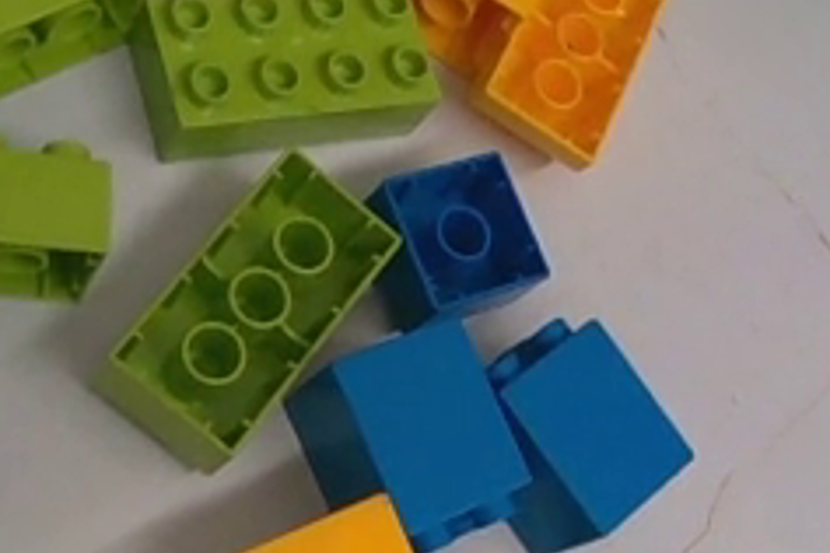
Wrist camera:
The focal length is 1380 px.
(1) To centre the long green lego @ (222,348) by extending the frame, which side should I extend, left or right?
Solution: left
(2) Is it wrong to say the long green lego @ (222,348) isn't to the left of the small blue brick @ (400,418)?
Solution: yes
